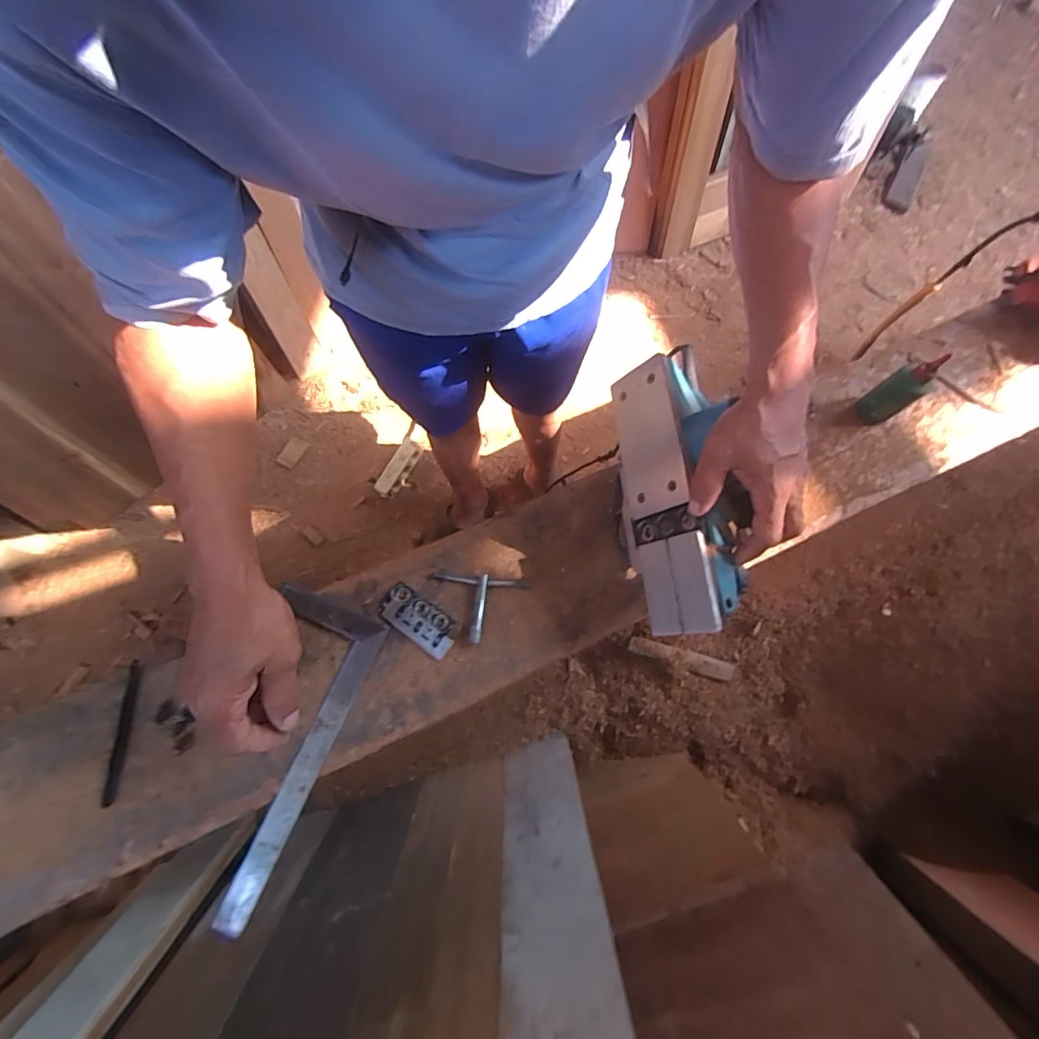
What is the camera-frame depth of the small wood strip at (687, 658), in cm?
88.8
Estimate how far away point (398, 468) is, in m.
1.20
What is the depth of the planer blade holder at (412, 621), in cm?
52.3
